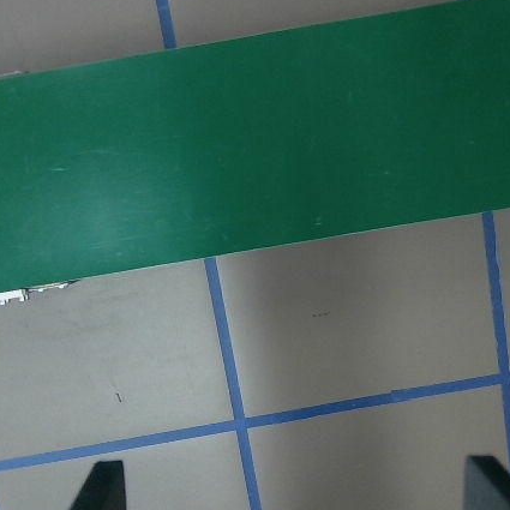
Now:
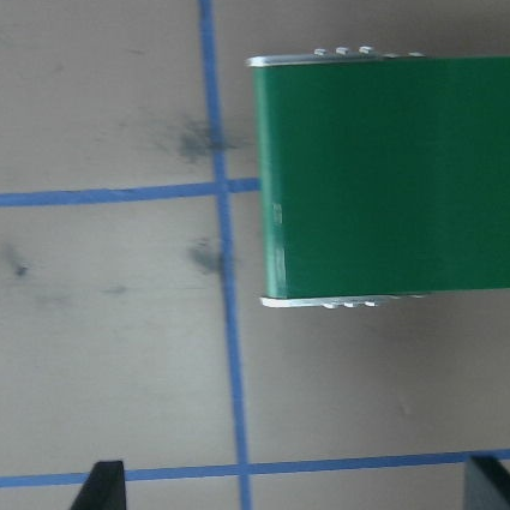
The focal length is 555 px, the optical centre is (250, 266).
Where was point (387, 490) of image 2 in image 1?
hidden
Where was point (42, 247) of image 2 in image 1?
out of view
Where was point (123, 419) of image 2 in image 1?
out of view
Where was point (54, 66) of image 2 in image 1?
out of view
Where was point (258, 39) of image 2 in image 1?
out of view
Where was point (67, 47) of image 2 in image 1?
out of view
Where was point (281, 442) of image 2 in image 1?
[10, 440]
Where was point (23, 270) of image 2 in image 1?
out of view
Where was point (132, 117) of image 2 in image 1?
out of view
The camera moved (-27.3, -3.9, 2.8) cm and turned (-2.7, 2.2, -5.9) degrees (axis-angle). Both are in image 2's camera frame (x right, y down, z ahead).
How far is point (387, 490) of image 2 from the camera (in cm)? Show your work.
In image 1: hidden, so can't triangulate
Depth by eye ≈ 47.2 cm
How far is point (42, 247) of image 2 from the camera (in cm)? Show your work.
In image 1: out of view, so can't triangulate
Depth by eye ≈ 43.2 cm
